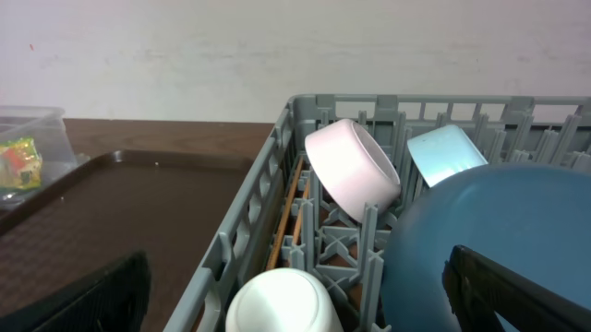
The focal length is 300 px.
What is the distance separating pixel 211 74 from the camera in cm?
60.3

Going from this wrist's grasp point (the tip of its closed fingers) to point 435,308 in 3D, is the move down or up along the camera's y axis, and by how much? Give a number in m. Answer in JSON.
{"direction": "down", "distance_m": 0.039}

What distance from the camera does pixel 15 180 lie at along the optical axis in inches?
16.57

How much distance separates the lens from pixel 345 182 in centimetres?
27.8

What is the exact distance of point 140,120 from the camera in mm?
679

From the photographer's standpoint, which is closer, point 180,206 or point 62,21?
point 180,206

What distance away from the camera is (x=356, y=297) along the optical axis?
26.6 cm

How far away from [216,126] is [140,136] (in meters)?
0.151

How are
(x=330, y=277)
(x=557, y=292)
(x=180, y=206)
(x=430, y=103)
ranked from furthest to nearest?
1. (x=430, y=103)
2. (x=180, y=206)
3. (x=330, y=277)
4. (x=557, y=292)

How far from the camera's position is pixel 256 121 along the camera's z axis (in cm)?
63.5

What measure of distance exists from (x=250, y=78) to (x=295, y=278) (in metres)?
0.490

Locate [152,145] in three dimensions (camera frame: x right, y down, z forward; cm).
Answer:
(-26.5, -3.7, 56.6)

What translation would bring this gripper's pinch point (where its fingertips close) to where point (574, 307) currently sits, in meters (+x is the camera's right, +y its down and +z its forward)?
(0.056, -0.007, -0.036)

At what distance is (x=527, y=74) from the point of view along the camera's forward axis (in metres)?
0.508

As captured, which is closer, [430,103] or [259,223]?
[259,223]

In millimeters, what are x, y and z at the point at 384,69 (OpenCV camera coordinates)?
(167, -173, 543)

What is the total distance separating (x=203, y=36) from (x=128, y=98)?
236 mm

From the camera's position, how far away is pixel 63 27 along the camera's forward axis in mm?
609

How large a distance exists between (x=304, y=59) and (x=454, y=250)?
518 mm

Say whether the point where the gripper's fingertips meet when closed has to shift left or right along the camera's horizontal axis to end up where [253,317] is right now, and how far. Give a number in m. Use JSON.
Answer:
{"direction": "left", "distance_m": 0.020}

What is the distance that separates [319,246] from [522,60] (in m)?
0.485

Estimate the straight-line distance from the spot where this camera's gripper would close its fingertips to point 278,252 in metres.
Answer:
0.217

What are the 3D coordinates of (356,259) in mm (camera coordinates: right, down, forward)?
(65, 96, 301)

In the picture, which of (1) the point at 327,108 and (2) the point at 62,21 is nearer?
(1) the point at 327,108

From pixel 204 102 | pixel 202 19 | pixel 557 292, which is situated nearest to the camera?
pixel 557 292

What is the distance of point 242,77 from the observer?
1.948 ft

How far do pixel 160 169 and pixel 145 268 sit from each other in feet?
1.402
